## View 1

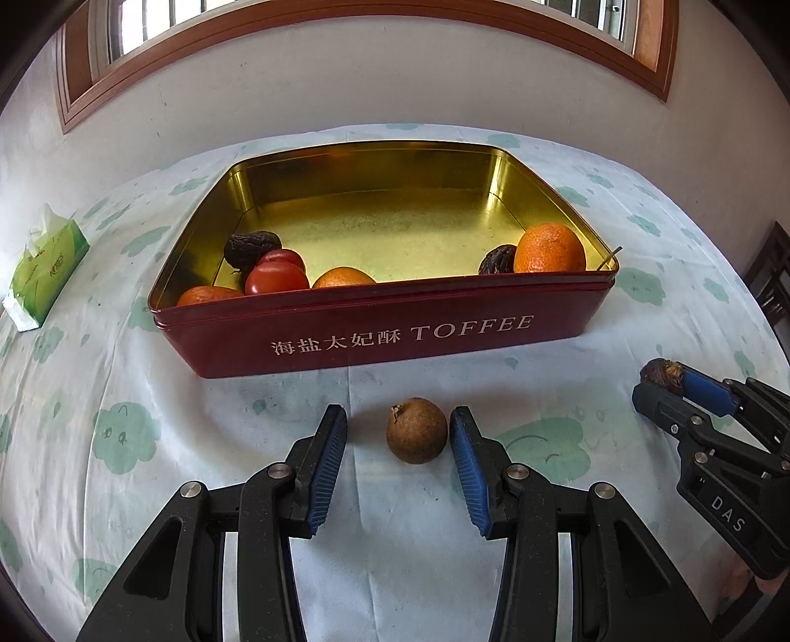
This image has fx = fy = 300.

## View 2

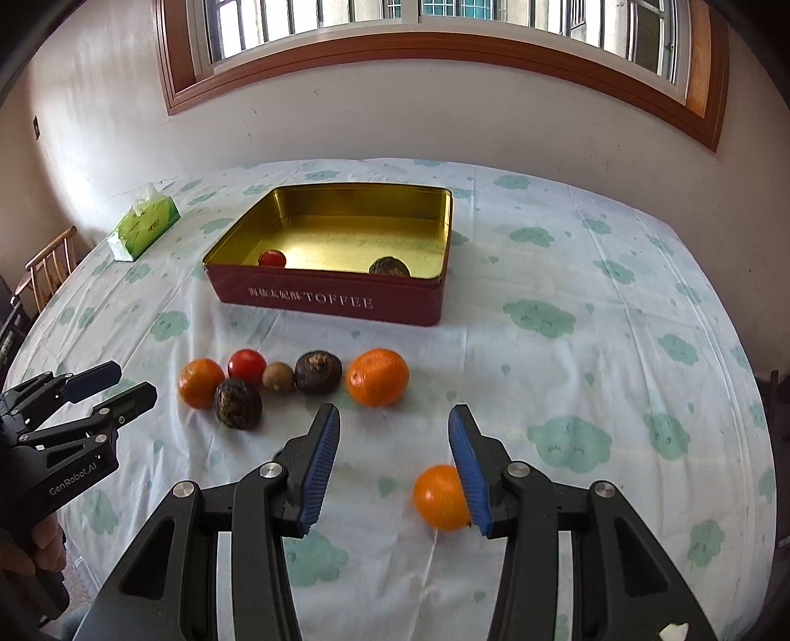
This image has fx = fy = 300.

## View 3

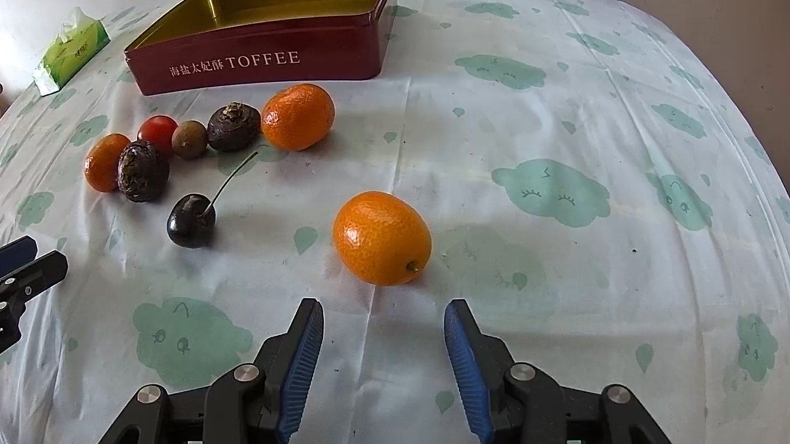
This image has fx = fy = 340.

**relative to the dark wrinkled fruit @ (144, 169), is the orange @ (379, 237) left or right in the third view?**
Right.

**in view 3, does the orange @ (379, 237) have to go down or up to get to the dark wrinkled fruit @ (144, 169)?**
Up.

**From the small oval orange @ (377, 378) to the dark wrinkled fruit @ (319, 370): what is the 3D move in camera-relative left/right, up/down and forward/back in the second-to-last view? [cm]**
4.2 centimetres left, then 0.3 centimetres up, then 1.9 centimetres forward.

